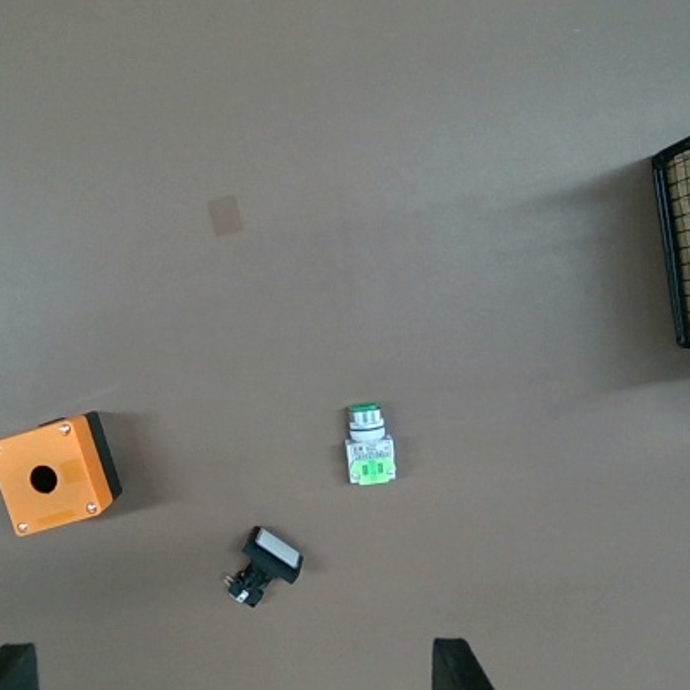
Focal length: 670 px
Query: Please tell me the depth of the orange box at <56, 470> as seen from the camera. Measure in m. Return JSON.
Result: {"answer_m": 0.508}
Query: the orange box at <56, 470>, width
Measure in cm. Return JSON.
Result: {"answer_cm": 8.7}
